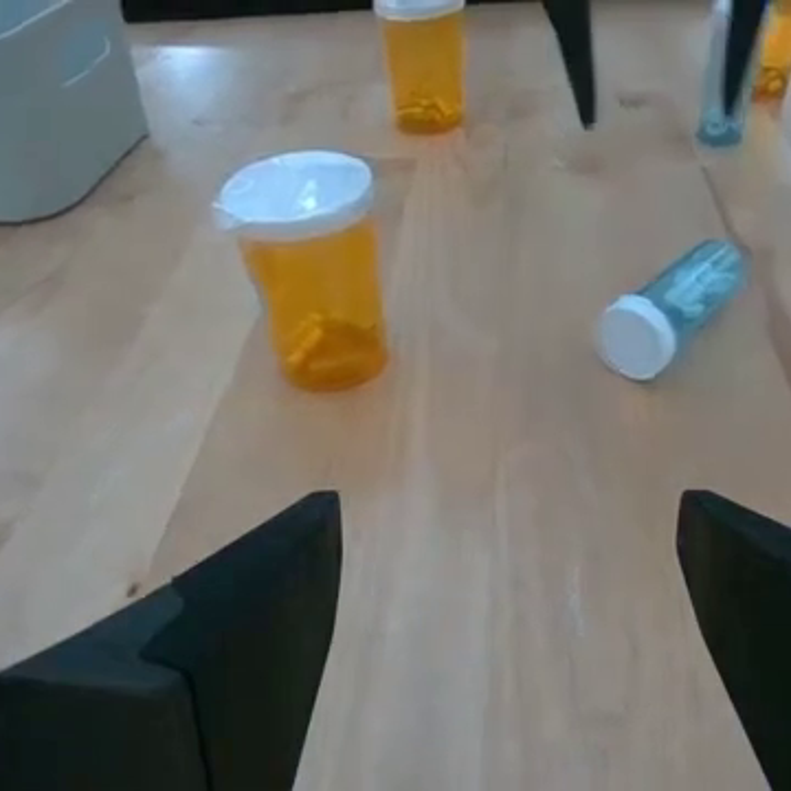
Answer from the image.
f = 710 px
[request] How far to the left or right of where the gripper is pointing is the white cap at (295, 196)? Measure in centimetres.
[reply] 5.5 cm left to line up with the white cap at (295, 196).
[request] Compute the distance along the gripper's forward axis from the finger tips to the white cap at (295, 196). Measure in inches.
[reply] Approximately 4.5 in.
